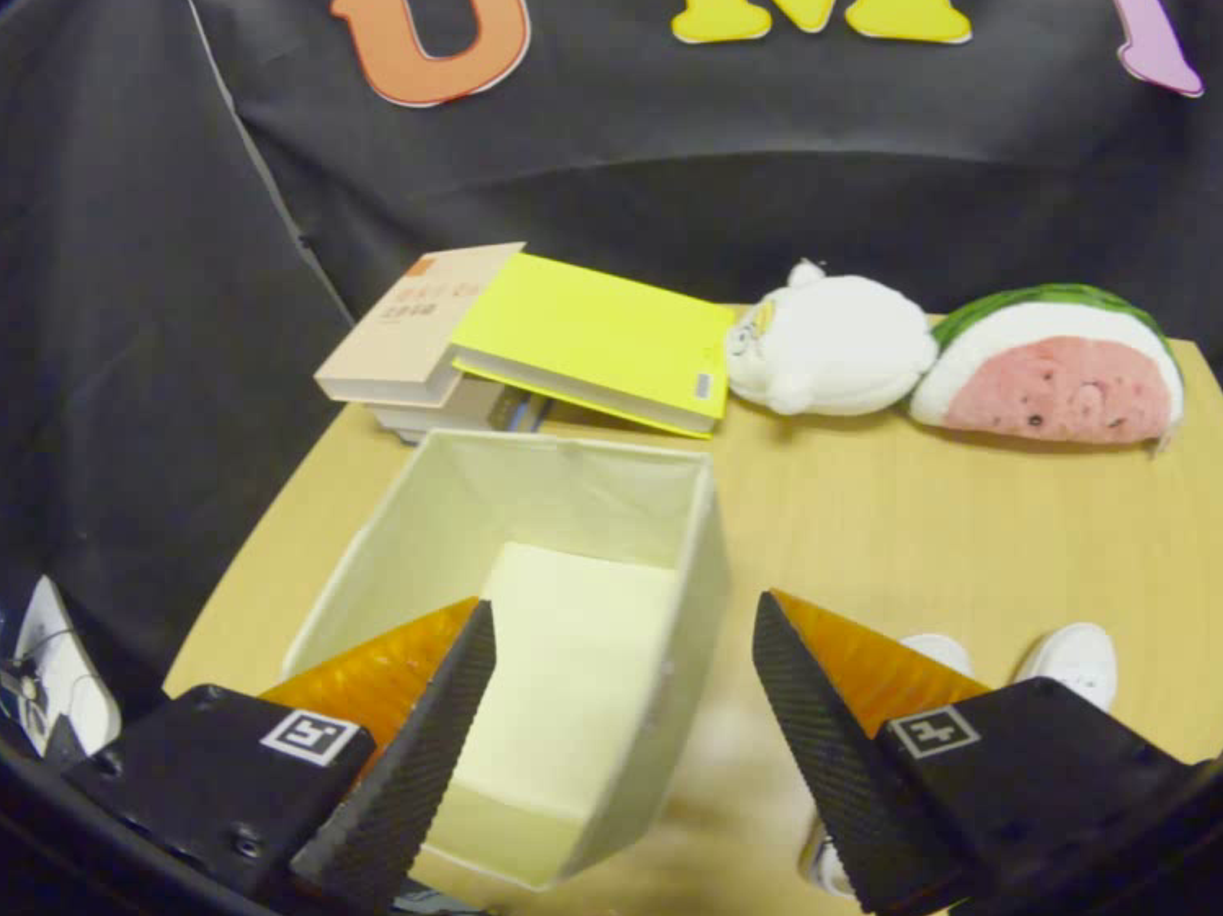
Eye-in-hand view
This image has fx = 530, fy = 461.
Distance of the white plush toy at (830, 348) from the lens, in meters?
That's 0.413 m.
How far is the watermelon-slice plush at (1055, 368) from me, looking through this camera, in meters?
Close to 0.317 m.
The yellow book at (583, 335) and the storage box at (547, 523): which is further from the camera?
Farther: the yellow book
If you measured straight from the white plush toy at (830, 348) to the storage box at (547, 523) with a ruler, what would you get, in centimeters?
28.1 cm or so.
